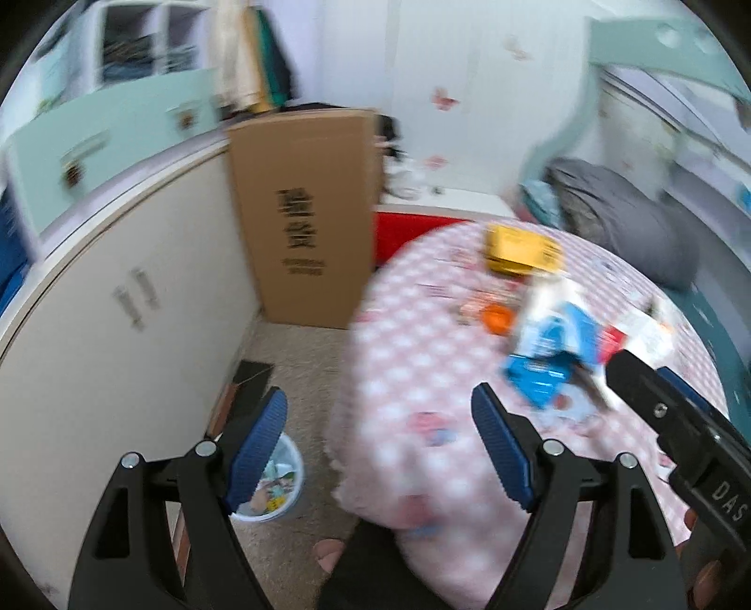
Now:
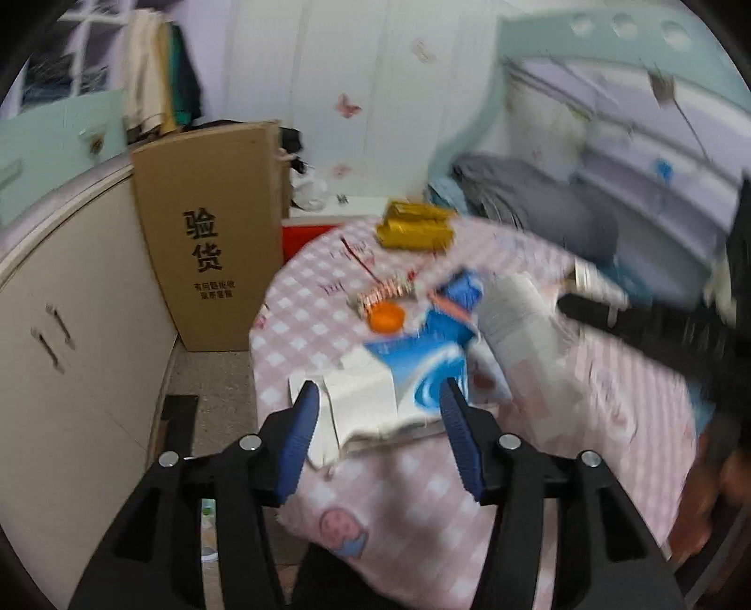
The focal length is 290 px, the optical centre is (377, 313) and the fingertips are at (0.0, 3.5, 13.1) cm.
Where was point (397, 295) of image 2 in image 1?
[497, 305]
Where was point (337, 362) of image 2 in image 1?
[439, 364]
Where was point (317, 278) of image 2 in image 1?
[421, 279]
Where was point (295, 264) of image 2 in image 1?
[401, 263]
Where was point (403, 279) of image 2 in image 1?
[503, 290]
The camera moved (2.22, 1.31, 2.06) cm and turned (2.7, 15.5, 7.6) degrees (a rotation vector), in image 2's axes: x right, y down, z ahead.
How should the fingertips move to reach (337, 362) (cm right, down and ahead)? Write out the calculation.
In image 1: (439, 364)
Lens distortion: small
Corrected for the turn = (439, 364) rotated by (-2.7, -15.5, -7.6) degrees = (367, 373)
Disparity in x = 367 - 337 = 30 px
Pixels from centre = 367 - 377 = -10 px
Depth = (focal length * move right - pixels from centre * move ahead) / disparity = (290 * 2.22 - (-10) * 2.06) / 30 = (643.8 - (-20.6)) / 30 = 664.4 / 30 = 22.1 cm
Right of the camera = (x - centre x) * depth / focal length = (337 - 377) * 22.1 / 290 = -3.0 cm
Down from the camera = (y - centre y) * depth / focal length = (362 - 313) * 22.1 / 290 = 3.7 cm
From the fingertips = (right, down, depth) - fingertips = (-3.0, 3.7, 22.1) - (0.0, 3.5, 13.1) = (-3.0, 0.2, 9.0) cm
Between the fingers? no
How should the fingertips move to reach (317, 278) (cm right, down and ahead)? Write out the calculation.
In image 1: (421, 279)
Lens distortion: too large to triangulate
Depth by eye ~ 29.7 cm
Right of the camera ~ -6.4 cm
Down from the camera ~ -3.7 cm
From the fingertips = (right, down, depth) - fingertips = (-6.4, -3.7, 29.7) - (0.0, 3.5, 13.1) = (-6.4, -7.2, 16.6) cm
Between the fingers? no
